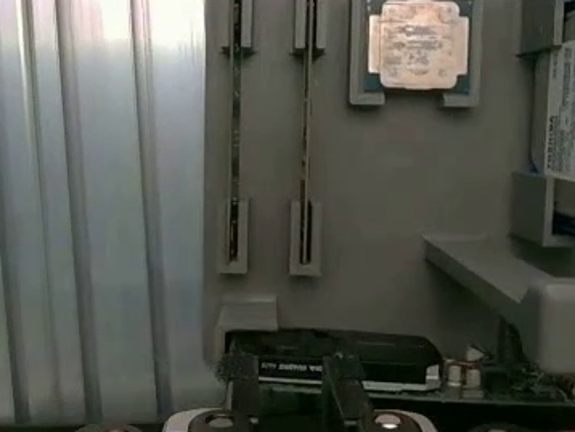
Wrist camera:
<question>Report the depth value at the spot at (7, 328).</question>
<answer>343 mm</answer>
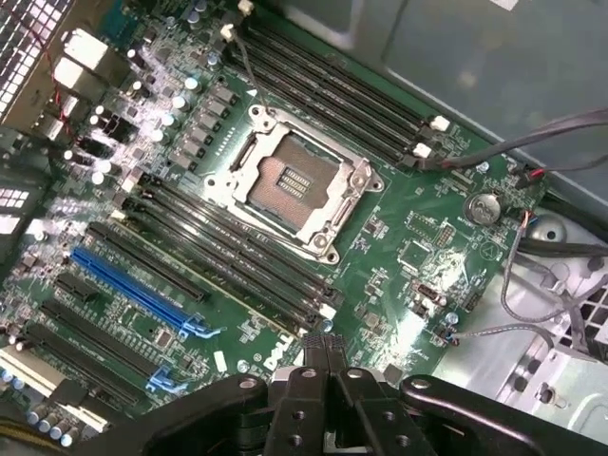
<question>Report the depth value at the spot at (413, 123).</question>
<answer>243 mm</answer>
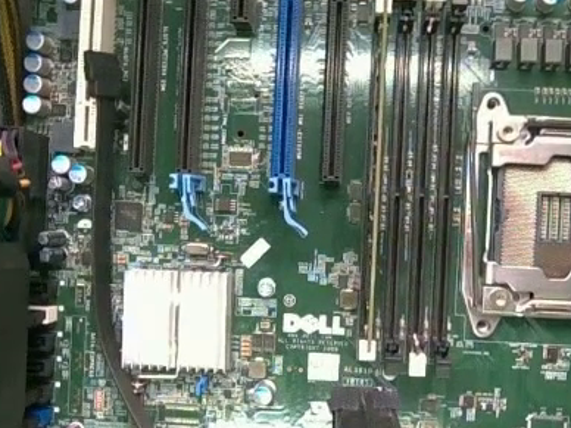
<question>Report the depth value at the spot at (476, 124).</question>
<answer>226 mm</answer>
